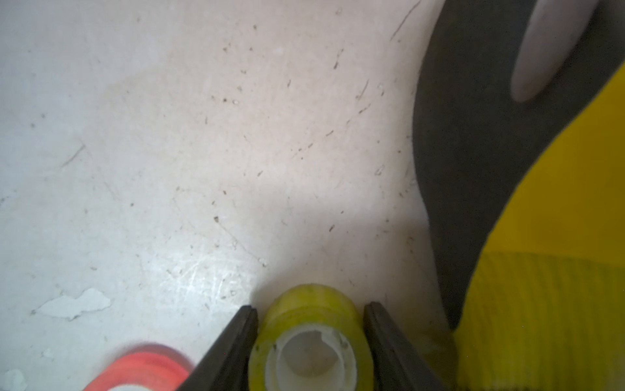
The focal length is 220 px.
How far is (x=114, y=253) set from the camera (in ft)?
0.327

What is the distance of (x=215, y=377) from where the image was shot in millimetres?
59

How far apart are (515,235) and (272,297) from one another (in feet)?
0.293

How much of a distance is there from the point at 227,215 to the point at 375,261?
6.9 centimetres

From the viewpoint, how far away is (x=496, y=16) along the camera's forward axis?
0.073m

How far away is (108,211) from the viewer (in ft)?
0.325

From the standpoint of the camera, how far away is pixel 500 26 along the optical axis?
7.3cm

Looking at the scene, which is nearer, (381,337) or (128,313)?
(381,337)

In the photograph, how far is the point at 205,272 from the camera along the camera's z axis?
3.89 inches

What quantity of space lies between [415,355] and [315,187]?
0.063m

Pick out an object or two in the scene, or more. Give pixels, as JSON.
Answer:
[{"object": "yellow roll", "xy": [311, 335]}]

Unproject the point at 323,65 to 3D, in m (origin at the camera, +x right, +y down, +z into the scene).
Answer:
(0.006, -0.051, 0.095)

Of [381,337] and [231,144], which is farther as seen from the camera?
[231,144]

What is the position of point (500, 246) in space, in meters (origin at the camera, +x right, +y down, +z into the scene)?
(0.055, 0.015, 0.063)

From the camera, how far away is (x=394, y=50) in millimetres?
94

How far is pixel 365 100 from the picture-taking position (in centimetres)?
9.5

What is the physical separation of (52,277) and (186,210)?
0.070 m
